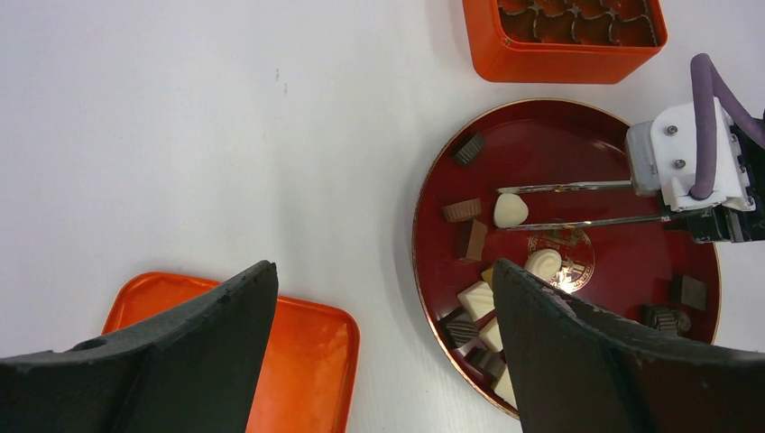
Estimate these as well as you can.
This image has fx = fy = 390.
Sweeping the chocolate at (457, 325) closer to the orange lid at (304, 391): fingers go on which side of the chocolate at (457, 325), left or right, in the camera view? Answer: right
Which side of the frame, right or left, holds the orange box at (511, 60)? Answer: right
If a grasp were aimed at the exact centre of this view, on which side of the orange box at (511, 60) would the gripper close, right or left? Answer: left
